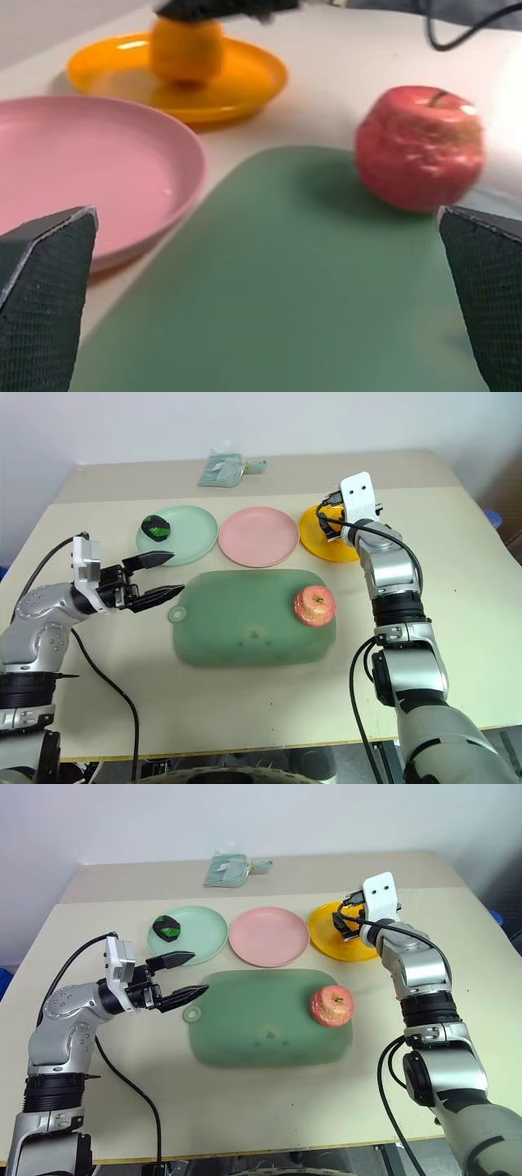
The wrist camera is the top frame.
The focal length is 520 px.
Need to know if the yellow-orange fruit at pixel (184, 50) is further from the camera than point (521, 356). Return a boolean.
true
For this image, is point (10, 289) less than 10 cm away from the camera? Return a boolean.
true
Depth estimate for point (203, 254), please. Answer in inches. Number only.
10.9
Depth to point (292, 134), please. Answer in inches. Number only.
16.0
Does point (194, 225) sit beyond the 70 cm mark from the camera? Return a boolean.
false
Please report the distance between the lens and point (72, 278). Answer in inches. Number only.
3.4
